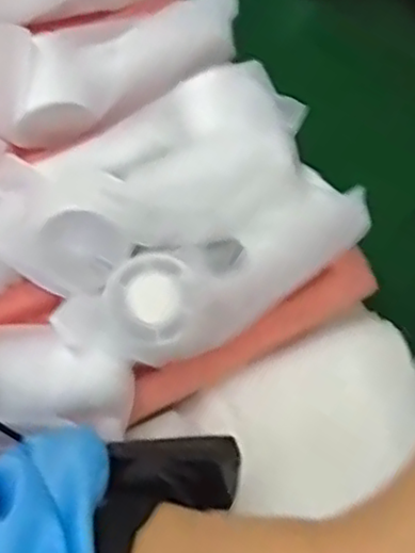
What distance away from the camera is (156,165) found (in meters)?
0.404

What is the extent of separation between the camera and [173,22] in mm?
437

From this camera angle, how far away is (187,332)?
0.394 metres

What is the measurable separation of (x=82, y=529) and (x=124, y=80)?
274 mm

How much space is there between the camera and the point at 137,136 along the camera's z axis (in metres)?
0.425

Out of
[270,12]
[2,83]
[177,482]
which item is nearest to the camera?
[177,482]

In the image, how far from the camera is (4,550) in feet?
0.939

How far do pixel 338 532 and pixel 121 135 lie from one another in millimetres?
259

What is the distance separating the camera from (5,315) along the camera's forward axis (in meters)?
0.414

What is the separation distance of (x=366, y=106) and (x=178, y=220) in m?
0.258

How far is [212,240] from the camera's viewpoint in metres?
0.407

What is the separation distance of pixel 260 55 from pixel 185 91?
0.533ft

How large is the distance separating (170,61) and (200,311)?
0.167m

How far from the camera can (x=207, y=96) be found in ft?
1.369

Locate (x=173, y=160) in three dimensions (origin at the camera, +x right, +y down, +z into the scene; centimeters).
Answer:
(-2.0, -6.7, 40.1)

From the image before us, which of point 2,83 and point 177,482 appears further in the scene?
point 2,83

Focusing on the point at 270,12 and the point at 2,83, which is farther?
the point at 270,12

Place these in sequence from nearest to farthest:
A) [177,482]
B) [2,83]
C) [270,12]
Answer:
1. [177,482]
2. [2,83]
3. [270,12]

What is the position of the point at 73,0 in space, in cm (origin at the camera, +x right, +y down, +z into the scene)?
(-9.5, -19.5, 48.1)

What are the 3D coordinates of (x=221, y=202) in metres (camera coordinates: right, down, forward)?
(0.007, -0.043, 0.401)

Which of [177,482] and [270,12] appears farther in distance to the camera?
[270,12]

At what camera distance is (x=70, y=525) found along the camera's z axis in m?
0.300

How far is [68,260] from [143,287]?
4.6 centimetres
